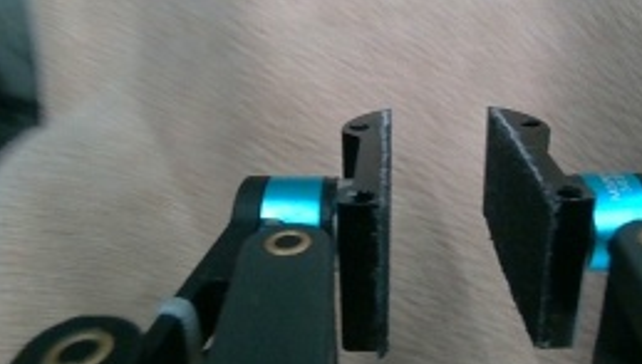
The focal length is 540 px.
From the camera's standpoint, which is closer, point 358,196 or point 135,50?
point 358,196

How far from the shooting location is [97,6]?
21.9cm

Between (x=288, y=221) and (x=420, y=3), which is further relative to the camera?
(x=420, y=3)

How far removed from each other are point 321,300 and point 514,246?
0.141 feet

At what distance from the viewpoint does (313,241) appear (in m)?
0.071

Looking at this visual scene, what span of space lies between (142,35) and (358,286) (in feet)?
0.542

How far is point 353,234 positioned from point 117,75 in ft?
0.528

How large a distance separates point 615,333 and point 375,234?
34 millimetres

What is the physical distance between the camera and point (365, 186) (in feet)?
0.262

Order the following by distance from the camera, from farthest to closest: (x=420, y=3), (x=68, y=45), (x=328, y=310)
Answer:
(x=68, y=45) → (x=420, y=3) → (x=328, y=310)

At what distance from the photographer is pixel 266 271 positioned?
0.066 m

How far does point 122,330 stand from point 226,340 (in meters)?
0.012

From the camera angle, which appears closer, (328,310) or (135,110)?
(328,310)

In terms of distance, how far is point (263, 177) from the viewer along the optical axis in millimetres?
86

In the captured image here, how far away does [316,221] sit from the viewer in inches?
3.13

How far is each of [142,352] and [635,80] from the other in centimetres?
15.9

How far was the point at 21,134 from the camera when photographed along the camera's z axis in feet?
0.953

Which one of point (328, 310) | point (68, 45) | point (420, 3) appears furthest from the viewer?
point (68, 45)

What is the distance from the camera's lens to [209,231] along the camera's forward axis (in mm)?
179

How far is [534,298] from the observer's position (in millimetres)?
81

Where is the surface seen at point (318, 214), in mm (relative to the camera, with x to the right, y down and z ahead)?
(0, 5, 80)

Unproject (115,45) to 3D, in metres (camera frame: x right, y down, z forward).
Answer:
(-0.078, -0.053, 0.213)

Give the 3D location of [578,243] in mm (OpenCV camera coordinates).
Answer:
(36, 9, 73)
